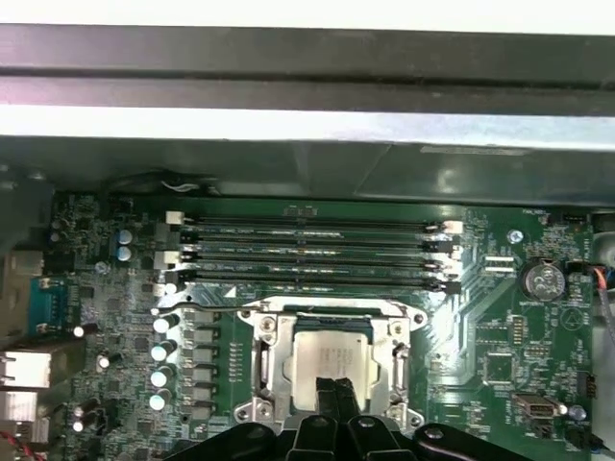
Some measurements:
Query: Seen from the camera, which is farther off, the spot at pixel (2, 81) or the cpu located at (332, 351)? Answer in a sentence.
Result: Of the spot at pixel (2, 81) and the cpu located at (332, 351), the more remote from the camera is the cpu located at (332, 351).
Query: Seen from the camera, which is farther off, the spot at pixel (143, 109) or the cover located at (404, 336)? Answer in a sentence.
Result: Of the spot at pixel (143, 109) and the cover located at (404, 336), the more remote from the camera is the cover located at (404, 336).
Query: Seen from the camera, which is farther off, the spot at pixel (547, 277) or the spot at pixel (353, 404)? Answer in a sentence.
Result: Of the spot at pixel (547, 277) and the spot at pixel (353, 404), the more remote from the camera is the spot at pixel (547, 277).
